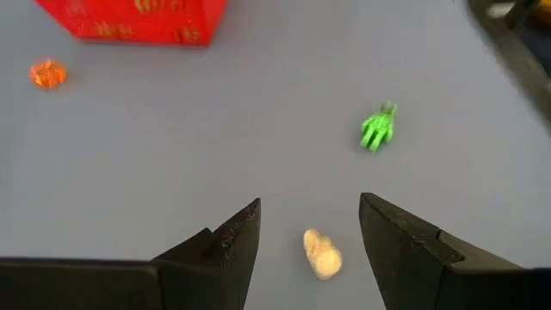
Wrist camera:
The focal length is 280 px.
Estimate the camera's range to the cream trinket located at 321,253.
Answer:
That's 13.6 centimetres.
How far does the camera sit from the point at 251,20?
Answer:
Roughly 25.4 centimetres from the viewpoint.
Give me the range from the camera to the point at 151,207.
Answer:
16.5 centimetres, roughly.
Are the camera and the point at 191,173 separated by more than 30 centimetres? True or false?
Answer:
False.
